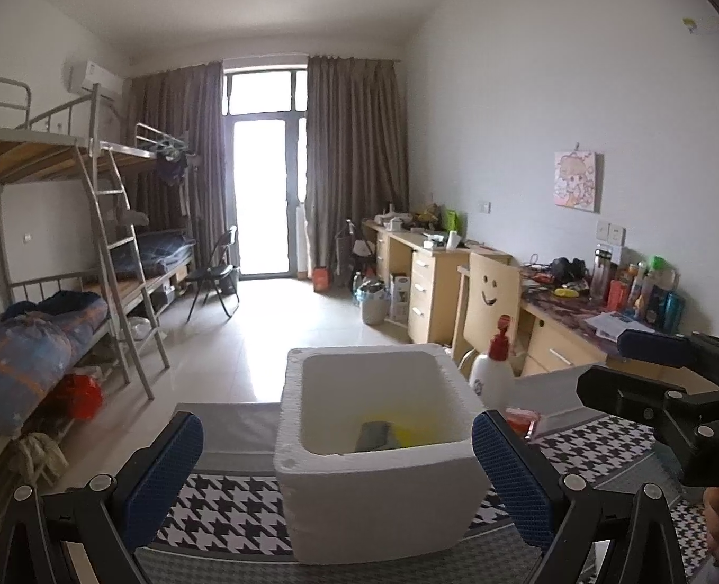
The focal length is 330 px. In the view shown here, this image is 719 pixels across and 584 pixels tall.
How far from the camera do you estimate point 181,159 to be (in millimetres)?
2367

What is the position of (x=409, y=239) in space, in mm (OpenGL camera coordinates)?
(370, 391, -2374)

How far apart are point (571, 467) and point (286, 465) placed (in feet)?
1.352

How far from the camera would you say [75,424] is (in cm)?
114.4

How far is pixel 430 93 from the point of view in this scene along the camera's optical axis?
2.806 m

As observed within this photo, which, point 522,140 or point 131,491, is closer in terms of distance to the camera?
point 131,491

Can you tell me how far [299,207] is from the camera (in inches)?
145.16

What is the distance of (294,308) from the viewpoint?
2.937 meters

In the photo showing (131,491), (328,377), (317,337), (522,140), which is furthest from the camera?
(317,337)

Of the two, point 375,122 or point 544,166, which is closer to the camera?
point 544,166

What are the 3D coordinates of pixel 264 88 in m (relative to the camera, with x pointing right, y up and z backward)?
(-1.066, 2.443, -3.218)

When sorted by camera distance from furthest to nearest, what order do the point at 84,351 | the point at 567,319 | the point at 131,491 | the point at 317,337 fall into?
the point at 317,337 > the point at 84,351 > the point at 567,319 > the point at 131,491

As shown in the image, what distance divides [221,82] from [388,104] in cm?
194.9

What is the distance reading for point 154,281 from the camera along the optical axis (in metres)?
2.259

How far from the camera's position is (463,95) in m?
2.248

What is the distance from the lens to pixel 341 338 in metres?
2.423

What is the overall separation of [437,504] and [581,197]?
1.628 m

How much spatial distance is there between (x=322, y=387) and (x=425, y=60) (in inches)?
139.88

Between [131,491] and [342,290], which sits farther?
[342,290]

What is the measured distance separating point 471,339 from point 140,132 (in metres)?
2.815

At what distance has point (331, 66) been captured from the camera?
10.230ft

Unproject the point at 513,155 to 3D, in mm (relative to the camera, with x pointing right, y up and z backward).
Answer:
(991, 883, -1803)

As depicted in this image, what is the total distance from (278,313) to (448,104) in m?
2.439
